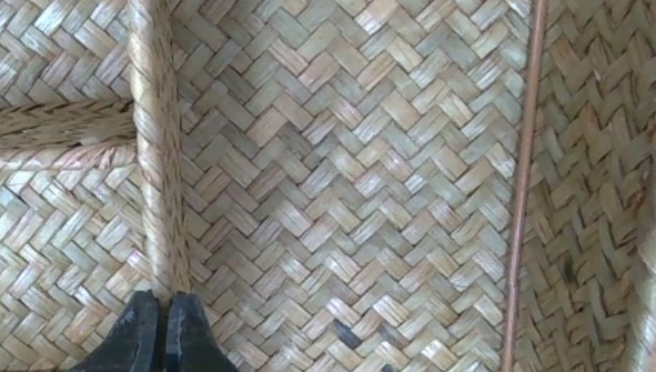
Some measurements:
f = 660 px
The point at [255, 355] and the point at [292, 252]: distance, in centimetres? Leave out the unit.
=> 3.6
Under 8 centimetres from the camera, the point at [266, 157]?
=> Nope
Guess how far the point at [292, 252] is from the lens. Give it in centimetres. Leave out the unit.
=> 19.8
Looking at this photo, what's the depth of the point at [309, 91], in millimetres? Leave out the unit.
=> 185
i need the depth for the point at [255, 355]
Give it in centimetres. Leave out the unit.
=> 20.5
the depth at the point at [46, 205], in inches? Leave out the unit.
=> 7.0
